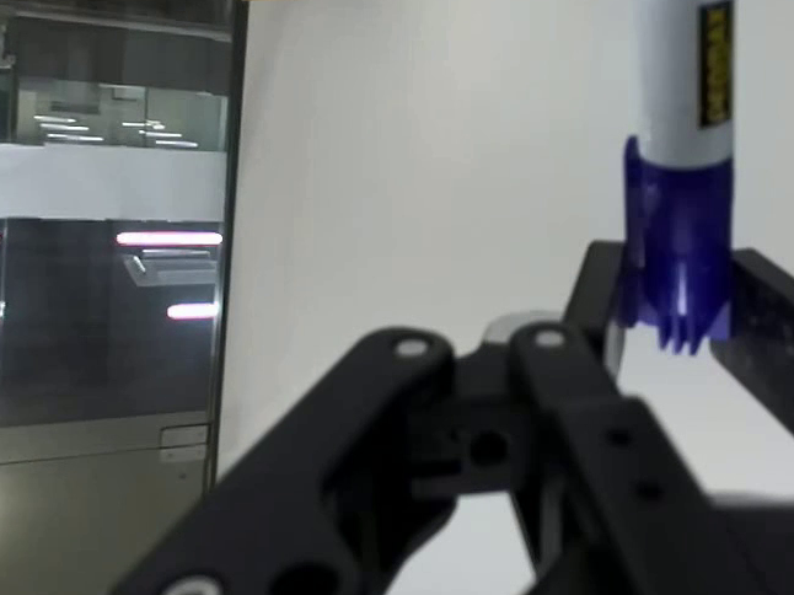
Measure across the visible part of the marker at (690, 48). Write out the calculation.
Actual span ~ 1.4 cm
Edge pixels: (640, 48), (734, 49)
Span in the image = sqrt((734 - 640)**2 + (49 - 48)**2) = 94 px
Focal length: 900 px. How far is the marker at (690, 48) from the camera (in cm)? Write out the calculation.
Distance = focal length * actual span / span in the image = 900 * 1.4 / 94 = 13.4 cm
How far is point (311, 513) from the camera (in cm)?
9.1
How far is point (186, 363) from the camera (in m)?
2.762
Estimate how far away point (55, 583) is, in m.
2.659
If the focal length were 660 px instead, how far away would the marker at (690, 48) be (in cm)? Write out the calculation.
Distance = focal length * actual span / span in the image = 660 * 1.4 / 94 = 9.8 cm
